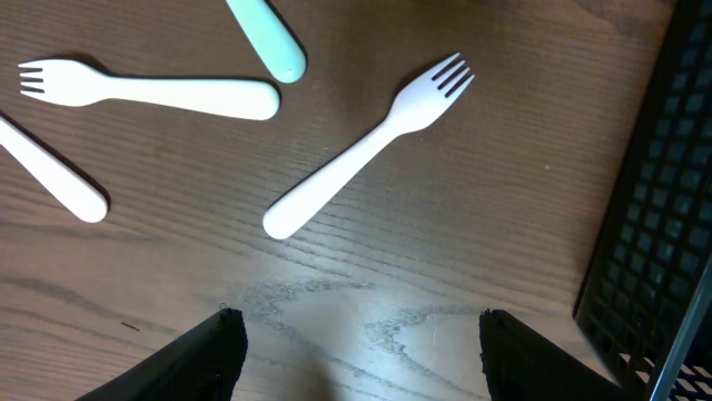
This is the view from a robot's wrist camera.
Would you need to slide right to line up with the fork located at (431, 94)?
Yes
Does the end effector need a leftward or rightward shift to align with the black basket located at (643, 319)?
Right
Find how much the fork located at (431, 94) is above or below the end effector axis, per the wrist camera. A rough figure will do.
Up by 36 millimetres
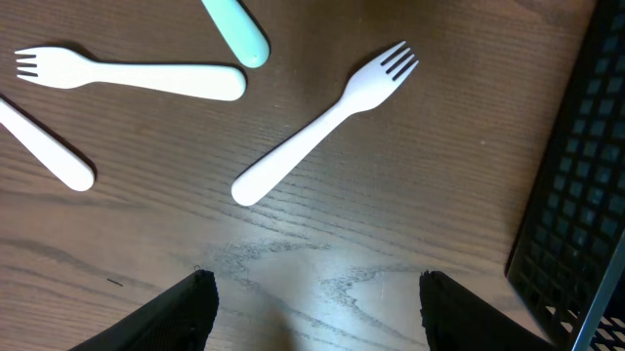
Would you need to slide right to line up with the fork located at (378, 78)?
Yes
Does the end effector need a leftward or rightward shift to align with the black basket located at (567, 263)?
Right
Find how much the fork located at (378, 78) is above or below the end effector axis, per the wrist camera. A rough figure will do.
Up by 39 millimetres
